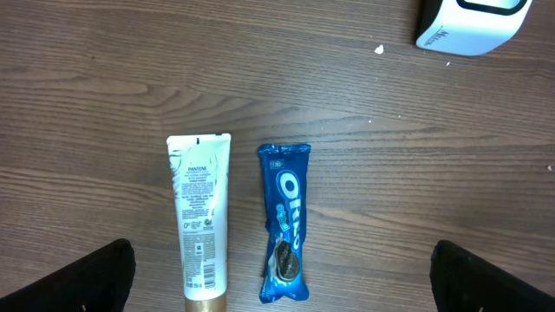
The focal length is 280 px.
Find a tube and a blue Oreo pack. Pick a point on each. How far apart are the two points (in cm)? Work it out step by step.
Tube: pixel (199, 152), depth ≈ 33.8 cm
Blue Oreo pack: pixel (284, 159), depth ≈ 32.8 cm
Gap in the image plane ≈ 10.1 cm
Depth gap = 33.8 - 32.8 = 1.0 cm
Straight-line distance = √(gap in the image plane² + depth gap²) = √(10.1² + 1.0²) = 10.1 cm
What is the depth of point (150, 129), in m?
0.348
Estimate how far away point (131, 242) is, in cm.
35.5
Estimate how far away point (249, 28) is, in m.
0.344
